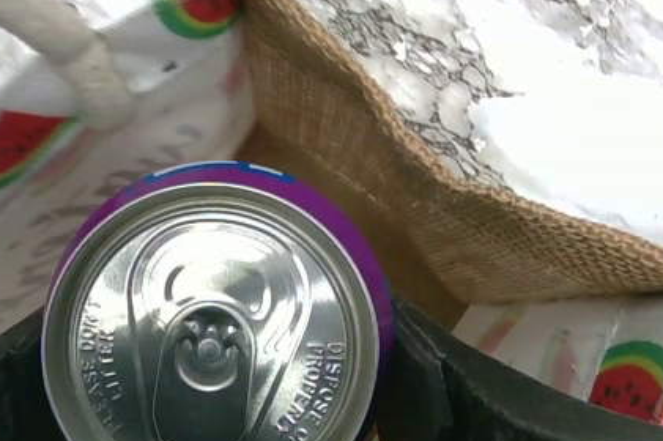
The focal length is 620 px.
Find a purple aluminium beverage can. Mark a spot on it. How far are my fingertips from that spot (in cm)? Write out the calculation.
Where the fingertips would meet: at (226, 303), depth: about 14.9 cm
Purple aluminium beverage can: at (218, 326), depth: about 9.8 cm
Forward = object depth - fingertip depth = 9.8 - 14.9 = -5.1 cm
Right of the fingertips: about 0.1 cm
Down from the fingertips: about -0.2 cm
Distance = sqrt(forward^2 + right^2 + down^2) = sqrt((-5.1)^2 + 0.1^2 + (-0.2)^2) = 5.1 cm
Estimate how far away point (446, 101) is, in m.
0.279
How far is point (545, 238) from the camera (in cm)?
13.5
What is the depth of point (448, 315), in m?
0.259
